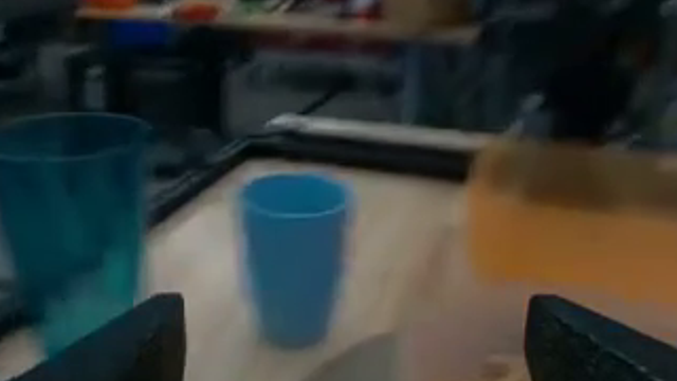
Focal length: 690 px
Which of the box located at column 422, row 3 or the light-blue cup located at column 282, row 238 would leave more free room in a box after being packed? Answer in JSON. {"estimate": "the light-blue cup"}
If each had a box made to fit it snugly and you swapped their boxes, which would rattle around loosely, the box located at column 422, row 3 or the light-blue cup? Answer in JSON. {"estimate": "the light-blue cup"}
